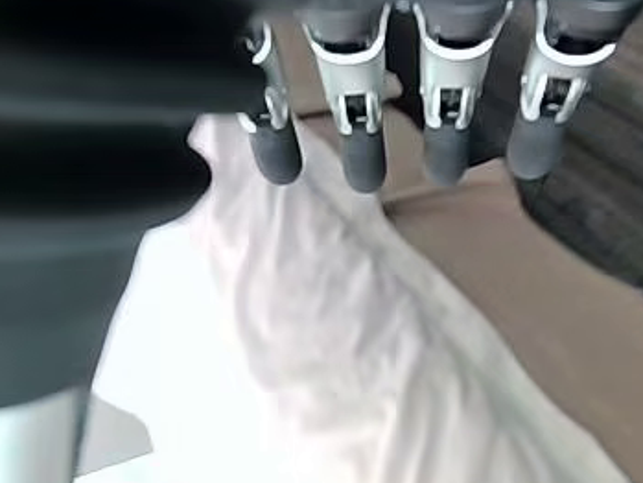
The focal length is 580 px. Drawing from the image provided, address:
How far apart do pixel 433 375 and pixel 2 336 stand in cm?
38.2

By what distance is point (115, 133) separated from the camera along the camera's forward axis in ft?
0.238

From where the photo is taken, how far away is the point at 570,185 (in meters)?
0.770

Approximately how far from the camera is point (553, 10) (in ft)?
0.351

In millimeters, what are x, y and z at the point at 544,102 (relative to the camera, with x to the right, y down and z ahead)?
(59, -37, 152)

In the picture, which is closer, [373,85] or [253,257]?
[373,85]

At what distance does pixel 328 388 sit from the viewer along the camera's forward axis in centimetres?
42.2

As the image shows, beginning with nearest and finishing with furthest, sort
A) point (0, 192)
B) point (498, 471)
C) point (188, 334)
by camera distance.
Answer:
point (0, 192), point (498, 471), point (188, 334)

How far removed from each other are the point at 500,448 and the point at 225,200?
337 millimetres

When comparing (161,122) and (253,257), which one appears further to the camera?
(253,257)

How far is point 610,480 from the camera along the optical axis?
1.249 ft

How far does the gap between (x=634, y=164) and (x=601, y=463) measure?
16.47 inches

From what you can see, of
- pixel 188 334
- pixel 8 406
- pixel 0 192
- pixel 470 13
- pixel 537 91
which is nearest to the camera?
pixel 0 192

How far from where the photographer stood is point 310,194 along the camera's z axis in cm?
57.2

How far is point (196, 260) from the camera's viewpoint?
0.538 meters

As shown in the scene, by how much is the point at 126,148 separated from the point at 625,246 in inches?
29.61

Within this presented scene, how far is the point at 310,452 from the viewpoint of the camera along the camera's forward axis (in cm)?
39.6

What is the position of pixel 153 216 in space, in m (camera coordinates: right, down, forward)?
(-0.022, -0.003, 0.079)

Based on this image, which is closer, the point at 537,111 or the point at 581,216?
the point at 537,111

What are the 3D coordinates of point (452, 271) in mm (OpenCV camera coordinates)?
(121, 29, 526)

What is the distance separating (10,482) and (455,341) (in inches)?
14.75

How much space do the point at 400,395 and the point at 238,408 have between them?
0.415ft

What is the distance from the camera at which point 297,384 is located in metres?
0.431
